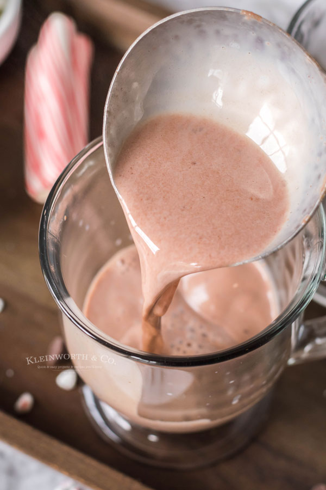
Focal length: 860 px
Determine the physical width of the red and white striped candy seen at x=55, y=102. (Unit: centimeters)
2 cm.

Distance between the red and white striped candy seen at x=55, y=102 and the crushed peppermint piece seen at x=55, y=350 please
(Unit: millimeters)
89 mm.

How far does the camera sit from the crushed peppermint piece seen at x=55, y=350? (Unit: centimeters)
29 cm.

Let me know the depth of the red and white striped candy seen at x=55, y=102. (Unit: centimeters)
31 cm.

